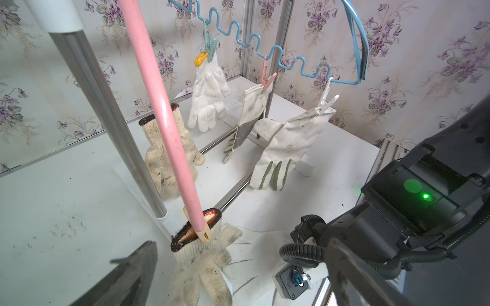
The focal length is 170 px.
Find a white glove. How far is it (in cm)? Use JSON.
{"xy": [291, 138], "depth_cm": 40.7}
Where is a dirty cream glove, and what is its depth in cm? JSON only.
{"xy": [254, 98], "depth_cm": 38.5}
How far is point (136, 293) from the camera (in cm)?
8.0
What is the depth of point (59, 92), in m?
0.476
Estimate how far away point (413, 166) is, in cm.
20.5
